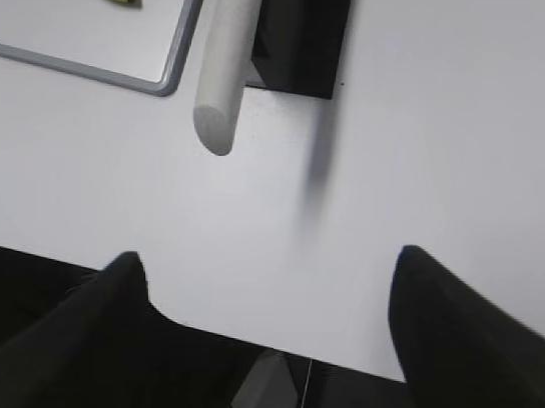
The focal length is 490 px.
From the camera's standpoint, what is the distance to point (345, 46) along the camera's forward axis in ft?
1.173

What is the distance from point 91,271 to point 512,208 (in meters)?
0.313

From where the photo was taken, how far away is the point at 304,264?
35.7 cm

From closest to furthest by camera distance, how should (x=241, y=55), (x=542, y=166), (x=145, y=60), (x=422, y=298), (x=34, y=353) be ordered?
(x=34, y=353) < (x=422, y=298) < (x=241, y=55) < (x=542, y=166) < (x=145, y=60)

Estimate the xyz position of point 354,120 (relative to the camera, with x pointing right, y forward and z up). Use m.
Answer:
(0.059, 0.354, 0.061)

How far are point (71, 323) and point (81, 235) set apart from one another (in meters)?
0.319

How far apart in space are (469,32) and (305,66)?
117 mm

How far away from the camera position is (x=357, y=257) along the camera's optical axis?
13.81 inches

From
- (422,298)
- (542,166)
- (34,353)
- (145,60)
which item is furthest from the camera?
(145,60)

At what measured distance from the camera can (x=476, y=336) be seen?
0.081m

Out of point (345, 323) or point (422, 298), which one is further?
point (345, 323)

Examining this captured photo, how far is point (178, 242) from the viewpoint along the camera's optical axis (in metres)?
0.372

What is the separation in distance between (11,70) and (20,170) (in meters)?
0.082

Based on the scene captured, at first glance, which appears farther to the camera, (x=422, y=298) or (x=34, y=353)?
(x=422, y=298)

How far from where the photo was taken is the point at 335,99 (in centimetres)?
35.7

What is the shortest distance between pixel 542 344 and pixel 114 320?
7.6 cm

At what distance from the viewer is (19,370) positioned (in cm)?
7.3

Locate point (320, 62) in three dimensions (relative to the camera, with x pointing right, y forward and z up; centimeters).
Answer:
(3.5, 35.5, 10.3)

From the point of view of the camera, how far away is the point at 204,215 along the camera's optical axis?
36.9cm

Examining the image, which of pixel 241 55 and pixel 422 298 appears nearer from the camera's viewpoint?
pixel 422 298

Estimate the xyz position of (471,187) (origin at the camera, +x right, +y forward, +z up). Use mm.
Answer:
(137, 340, 12)

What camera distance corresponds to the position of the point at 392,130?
13.77 inches

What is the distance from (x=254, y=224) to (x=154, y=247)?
7.9cm
